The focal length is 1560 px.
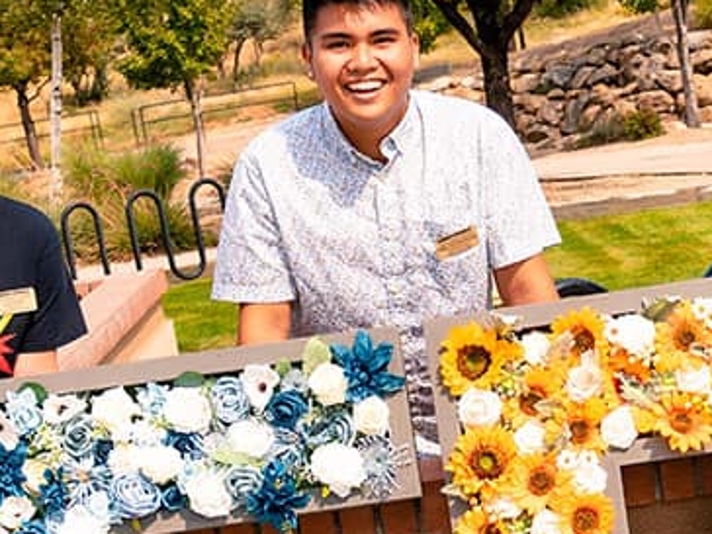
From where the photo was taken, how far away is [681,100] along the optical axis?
89.8ft

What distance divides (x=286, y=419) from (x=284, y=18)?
5373cm

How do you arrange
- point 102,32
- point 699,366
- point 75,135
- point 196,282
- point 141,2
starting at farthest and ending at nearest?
1. point 75,135
2. point 102,32
3. point 141,2
4. point 196,282
5. point 699,366

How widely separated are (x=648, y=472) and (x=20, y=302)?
137cm

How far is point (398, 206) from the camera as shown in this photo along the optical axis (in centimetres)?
331

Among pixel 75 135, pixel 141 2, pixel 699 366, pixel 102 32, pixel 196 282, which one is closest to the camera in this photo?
pixel 699 366

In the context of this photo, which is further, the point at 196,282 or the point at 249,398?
the point at 196,282

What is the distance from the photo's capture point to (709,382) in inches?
113

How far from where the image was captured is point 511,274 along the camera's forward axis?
3.41m

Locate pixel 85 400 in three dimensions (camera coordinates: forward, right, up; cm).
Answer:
(305, -52, -25)

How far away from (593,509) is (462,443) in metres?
0.27

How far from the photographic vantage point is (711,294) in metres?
3.02

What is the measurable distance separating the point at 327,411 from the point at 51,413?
53 centimetres

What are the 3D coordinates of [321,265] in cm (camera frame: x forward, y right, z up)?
(334, -7, 0)

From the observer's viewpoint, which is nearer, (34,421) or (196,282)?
(34,421)

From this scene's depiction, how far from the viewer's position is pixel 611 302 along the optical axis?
2.99m

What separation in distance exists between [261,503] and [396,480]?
0.26m

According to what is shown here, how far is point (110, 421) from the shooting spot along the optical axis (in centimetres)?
300

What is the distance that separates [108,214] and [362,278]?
1458 cm

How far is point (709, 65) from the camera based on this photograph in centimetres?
2777

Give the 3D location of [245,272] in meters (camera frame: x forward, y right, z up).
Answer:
(3.37, -0.23, -0.01)

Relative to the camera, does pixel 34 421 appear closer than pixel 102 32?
Yes

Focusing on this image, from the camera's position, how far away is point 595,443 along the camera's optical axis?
113 inches
